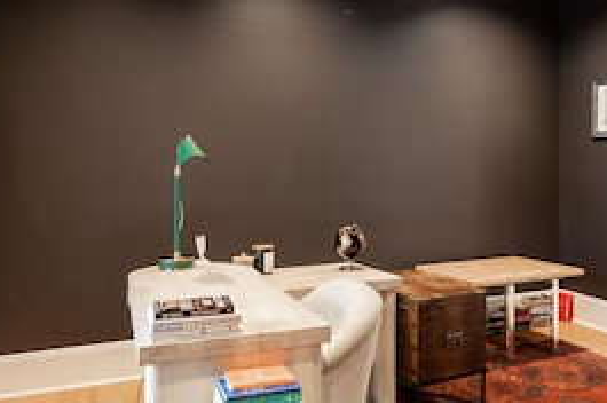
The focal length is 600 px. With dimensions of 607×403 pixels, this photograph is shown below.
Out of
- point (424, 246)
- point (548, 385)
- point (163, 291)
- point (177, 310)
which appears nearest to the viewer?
point (177, 310)

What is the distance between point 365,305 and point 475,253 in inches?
95.6

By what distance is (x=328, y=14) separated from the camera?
12.2 feet

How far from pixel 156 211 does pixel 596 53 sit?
3.19 meters

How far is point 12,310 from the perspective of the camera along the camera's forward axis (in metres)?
3.21

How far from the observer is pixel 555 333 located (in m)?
3.68

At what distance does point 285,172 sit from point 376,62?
96 cm

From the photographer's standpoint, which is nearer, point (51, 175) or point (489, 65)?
point (51, 175)

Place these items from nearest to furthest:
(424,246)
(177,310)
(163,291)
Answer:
(177,310) → (163,291) → (424,246)

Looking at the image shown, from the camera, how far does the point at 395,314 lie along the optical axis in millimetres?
2661

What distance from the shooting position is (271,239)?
364cm

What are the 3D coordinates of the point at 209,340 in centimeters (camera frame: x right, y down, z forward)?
(-22, 34, 152)

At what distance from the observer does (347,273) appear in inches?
112

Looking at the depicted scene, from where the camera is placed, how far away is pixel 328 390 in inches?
76.0

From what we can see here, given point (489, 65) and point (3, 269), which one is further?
point (489, 65)

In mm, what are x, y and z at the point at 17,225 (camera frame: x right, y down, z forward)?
(-1399, 111, 3203)

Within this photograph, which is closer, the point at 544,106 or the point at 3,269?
the point at 3,269

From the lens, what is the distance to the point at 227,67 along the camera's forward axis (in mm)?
3517

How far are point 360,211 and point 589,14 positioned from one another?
226 centimetres

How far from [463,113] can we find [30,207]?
8.99 feet

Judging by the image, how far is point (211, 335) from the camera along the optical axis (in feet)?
5.02

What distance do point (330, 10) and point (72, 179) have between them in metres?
1.81

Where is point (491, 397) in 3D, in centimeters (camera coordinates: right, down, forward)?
(96, 98, 294)
